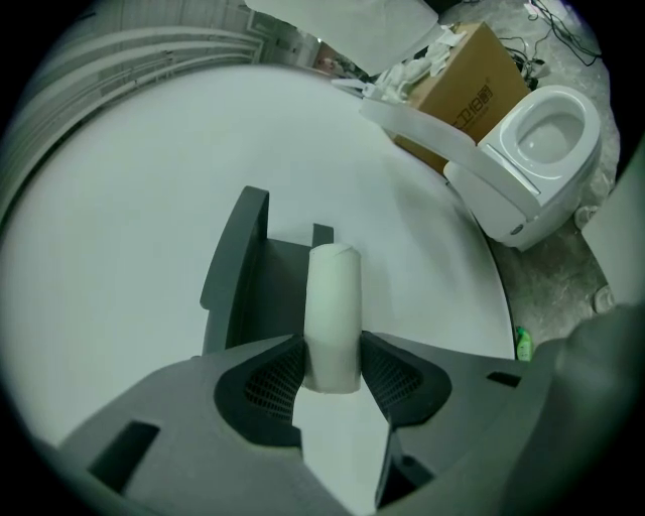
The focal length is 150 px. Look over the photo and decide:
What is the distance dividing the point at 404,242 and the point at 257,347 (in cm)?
33.3

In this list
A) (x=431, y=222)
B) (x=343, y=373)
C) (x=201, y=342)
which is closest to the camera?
(x=343, y=373)

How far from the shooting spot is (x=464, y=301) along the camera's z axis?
326 millimetres

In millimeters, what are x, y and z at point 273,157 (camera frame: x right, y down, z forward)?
(-114, -218, 287)

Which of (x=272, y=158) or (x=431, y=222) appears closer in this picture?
(x=272, y=158)

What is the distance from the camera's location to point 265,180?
0.822 feet

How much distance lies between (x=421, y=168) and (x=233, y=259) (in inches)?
32.74

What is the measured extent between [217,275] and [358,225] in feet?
0.820

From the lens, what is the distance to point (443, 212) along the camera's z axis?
48.7 centimetres

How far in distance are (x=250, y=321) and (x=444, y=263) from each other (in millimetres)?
455

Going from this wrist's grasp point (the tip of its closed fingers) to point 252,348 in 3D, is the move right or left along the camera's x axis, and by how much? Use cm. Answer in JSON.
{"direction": "left", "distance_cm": 4.5}

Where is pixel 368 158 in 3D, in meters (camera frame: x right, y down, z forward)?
(0.140, -0.328, 0.442)

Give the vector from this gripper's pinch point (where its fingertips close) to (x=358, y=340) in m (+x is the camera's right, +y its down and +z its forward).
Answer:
(0.014, 0.002, -0.015)

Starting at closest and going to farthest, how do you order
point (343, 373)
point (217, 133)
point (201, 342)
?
point (343, 373) < point (201, 342) < point (217, 133)

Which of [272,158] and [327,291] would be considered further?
[272,158]

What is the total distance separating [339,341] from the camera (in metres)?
0.088

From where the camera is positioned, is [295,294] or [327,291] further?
[295,294]

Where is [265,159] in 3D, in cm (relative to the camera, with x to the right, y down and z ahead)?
(-12.7, -20.7, 27.6)

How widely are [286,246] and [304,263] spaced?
36mm

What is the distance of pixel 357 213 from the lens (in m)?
0.298

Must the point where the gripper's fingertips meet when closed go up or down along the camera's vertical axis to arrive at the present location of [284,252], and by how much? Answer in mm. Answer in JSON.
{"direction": "up", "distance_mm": 61}

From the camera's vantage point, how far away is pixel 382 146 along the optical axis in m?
0.546

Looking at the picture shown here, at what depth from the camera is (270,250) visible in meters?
0.202

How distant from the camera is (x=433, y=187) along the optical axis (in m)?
0.552

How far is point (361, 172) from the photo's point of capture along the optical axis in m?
0.379

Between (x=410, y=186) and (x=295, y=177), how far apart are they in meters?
0.406

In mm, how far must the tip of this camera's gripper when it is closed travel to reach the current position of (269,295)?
104
